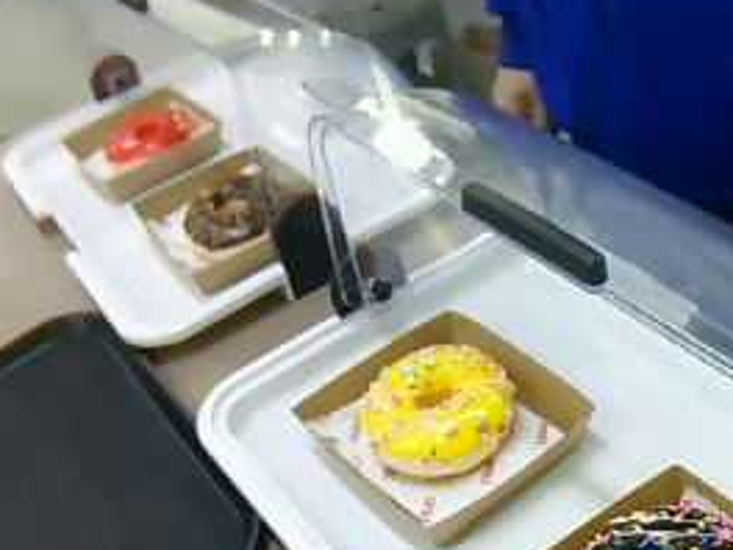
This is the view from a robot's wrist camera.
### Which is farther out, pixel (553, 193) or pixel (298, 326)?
Pixel (298, 326).

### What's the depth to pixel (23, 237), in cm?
94.8 centimeters.

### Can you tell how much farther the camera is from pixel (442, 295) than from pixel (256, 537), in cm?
14.1 centimeters.

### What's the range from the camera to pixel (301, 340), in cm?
68.3 centimeters.

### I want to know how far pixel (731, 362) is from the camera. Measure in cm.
36.4 centimeters.

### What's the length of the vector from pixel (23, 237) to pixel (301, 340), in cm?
40.3 centimeters.

